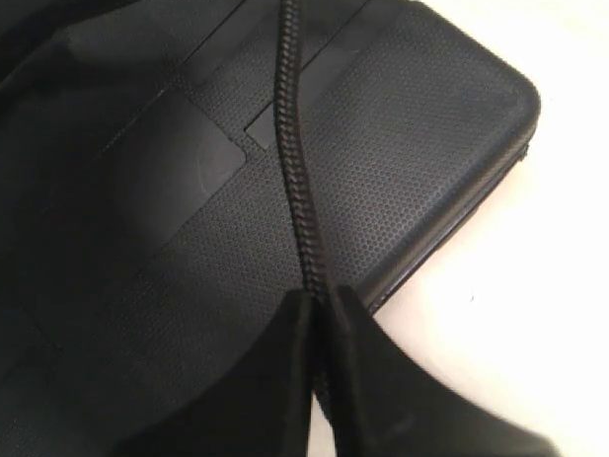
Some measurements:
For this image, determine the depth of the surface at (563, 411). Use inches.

It's 7.9 inches away.

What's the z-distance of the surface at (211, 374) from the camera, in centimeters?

Roughly 16.3 centimeters.

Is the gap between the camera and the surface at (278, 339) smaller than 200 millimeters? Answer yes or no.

yes

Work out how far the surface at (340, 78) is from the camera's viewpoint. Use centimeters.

17.2 centimeters, roughly.

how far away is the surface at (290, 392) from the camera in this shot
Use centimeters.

Approximately 7.3 centimeters.

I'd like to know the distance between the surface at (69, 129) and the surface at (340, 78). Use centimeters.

About 10.6 centimeters apart.

